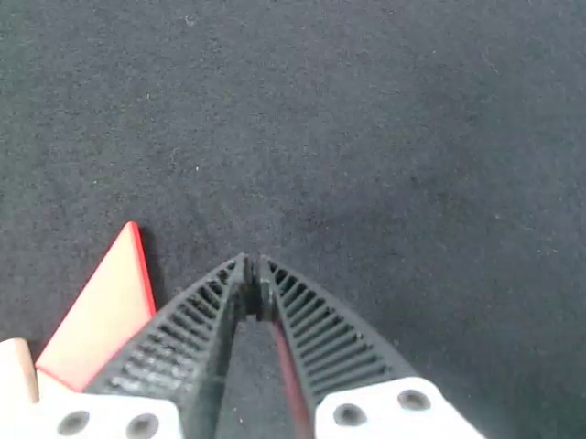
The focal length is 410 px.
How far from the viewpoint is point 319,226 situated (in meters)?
0.182

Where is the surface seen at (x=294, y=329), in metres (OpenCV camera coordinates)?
(0.002, 0.028, 0.099)

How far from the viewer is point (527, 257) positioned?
17.3cm

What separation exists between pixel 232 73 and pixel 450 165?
0.113m

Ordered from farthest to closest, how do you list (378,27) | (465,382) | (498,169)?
(378,27), (498,169), (465,382)

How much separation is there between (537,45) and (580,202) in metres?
0.080

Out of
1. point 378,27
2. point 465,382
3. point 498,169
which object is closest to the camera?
point 465,382

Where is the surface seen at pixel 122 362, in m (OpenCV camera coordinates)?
(-0.034, 0.030, 0.085)

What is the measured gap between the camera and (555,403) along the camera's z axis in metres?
0.158

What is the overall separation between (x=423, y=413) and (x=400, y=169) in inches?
5.11

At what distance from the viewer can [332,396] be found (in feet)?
0.249

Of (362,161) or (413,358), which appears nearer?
(413,358)

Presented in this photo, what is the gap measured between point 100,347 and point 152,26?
160 millimetres

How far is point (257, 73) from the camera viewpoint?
8.12 inches

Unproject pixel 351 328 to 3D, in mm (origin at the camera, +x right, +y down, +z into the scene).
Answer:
(15, 27, 98)

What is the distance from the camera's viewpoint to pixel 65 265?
0.184 metres

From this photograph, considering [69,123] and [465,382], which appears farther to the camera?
[69,123]

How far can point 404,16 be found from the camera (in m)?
0.211

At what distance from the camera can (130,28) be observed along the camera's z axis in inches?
8.61

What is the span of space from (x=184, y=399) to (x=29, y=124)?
0.606ft

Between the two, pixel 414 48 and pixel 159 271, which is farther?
pixel 414 48

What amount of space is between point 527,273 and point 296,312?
0.116 meters

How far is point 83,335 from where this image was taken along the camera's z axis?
166 millimetres
